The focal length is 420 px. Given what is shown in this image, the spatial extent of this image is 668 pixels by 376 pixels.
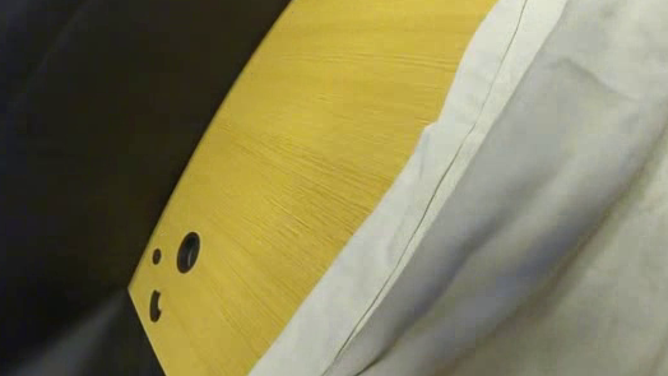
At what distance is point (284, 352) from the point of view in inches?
11.54

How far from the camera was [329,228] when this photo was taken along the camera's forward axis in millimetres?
334

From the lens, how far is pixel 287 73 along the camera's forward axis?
0.52 metres

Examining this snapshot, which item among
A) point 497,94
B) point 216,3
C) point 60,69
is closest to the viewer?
point 497,94

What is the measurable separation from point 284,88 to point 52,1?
0.31 meters

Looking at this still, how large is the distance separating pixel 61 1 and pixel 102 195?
29.5cm

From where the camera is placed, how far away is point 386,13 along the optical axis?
0.43 m

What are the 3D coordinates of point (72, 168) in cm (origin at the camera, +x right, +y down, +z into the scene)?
(-32.0, -3.6, 42.9)

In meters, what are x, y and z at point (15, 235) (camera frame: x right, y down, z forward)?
(-0.391, 0.053, 0.389)

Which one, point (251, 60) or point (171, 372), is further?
point (251, 60)

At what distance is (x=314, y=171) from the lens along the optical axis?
0.39 meters

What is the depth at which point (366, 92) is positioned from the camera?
0.39 metres

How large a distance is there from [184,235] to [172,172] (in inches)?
4.83

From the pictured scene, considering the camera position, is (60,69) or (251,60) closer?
(60,69)

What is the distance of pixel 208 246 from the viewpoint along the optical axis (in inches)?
18.04

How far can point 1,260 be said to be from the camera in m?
0.38

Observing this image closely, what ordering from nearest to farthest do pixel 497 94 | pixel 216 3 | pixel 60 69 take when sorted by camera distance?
pixel 497 94
pixel 60 69
pixel 216 3

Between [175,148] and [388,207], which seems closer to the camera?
[388,207]

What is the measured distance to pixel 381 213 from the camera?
298 mm

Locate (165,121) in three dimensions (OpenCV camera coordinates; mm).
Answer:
(-230, -109, 523)

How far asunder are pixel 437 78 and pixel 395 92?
0.04 meters

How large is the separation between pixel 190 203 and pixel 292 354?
1.090 ft

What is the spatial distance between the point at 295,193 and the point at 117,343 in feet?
1.48
